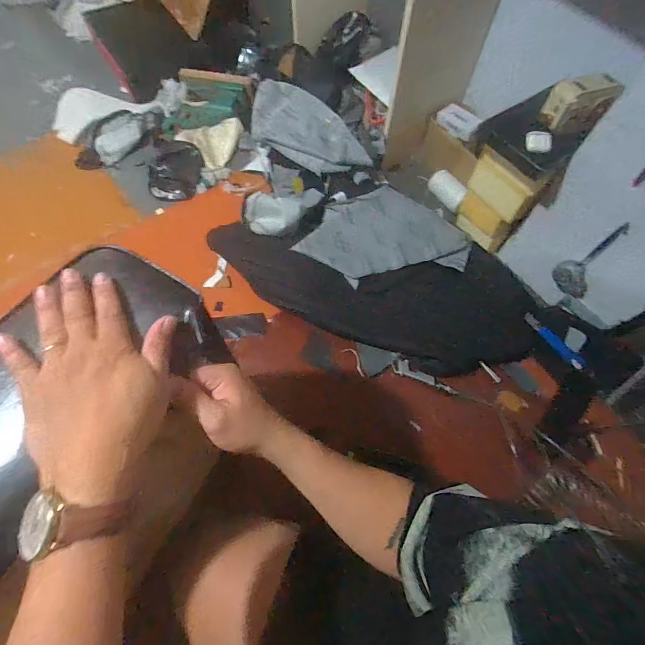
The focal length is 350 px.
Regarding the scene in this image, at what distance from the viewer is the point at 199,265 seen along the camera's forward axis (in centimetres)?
97.8

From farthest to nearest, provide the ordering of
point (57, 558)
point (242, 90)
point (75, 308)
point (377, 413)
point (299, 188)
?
point (242, 90), point (299, 188), point (377, 413), point (75, 308), point (57, 558)

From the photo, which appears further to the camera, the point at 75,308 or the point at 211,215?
the point at 211,215

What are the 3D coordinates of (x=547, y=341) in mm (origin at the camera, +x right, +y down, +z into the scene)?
(575, 48, 894)

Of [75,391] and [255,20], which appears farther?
[255,20]

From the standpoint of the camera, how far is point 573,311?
895mm

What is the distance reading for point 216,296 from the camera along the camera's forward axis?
91.3cm

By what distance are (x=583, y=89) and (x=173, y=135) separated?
110.4 cm

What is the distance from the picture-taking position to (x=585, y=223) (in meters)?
0.732

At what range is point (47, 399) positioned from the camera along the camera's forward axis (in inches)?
10.85

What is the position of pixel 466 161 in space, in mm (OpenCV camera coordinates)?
(401, -449, 964)

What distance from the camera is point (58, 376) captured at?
28.3cm

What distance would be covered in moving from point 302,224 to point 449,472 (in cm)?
71.1

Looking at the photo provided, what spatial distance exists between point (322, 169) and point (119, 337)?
2.780 ft

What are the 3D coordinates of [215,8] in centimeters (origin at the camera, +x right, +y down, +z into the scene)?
(-37.1, -109.5, 121.1)

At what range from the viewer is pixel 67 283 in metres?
0.329

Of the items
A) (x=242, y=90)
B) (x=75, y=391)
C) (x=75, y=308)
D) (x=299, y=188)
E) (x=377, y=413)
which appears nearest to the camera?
(x=75, y=391)

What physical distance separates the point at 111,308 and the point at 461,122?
104.6 cm

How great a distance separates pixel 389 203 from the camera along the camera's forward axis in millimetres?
985

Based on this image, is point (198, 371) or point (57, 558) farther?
point (198, 371)

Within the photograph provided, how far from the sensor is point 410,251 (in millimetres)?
921

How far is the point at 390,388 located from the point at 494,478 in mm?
272

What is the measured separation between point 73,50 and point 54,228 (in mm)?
862
